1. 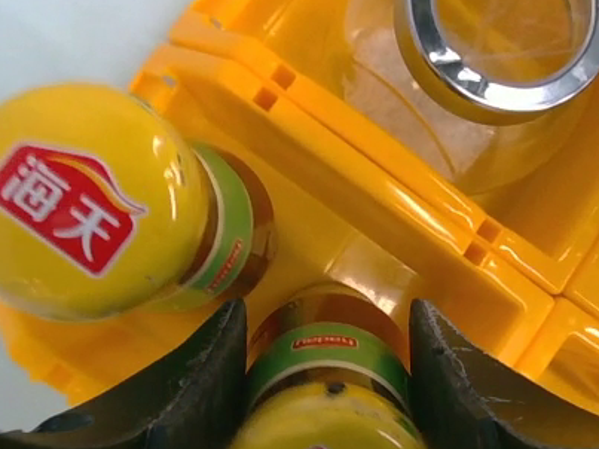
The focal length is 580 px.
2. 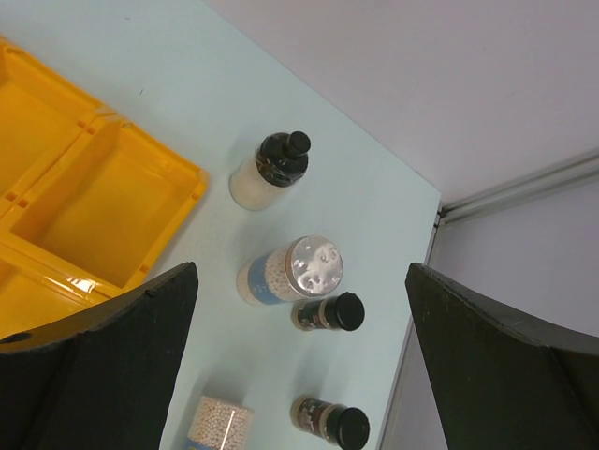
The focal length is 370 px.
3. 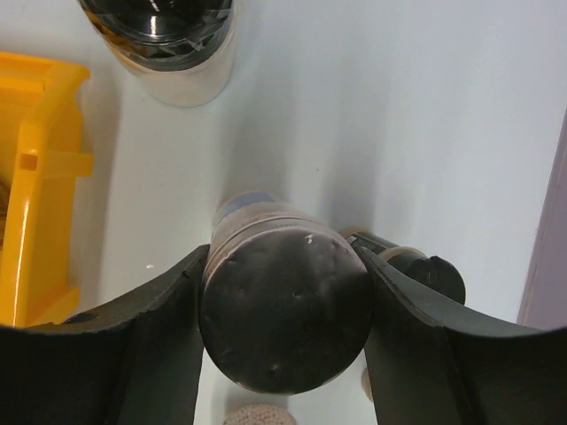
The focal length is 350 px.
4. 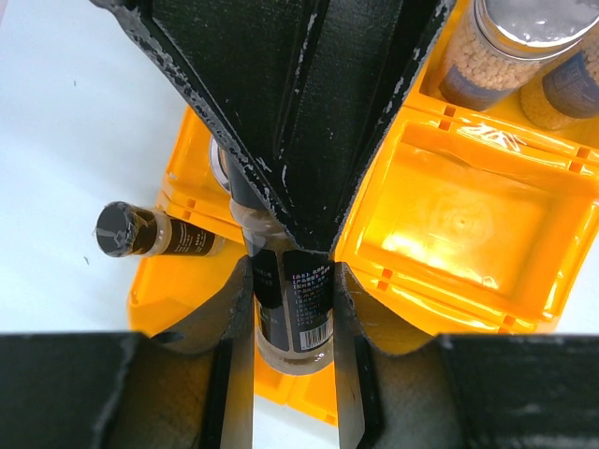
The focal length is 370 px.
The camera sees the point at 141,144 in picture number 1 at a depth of 8.3 cm.
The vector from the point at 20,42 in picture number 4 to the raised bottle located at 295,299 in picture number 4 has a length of 44.9 cm.
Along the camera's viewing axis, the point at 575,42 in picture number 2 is 40.2 cm out.
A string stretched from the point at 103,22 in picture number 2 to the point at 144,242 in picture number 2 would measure 28.8 cm.
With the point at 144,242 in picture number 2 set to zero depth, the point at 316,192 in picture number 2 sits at 13.7 cm.
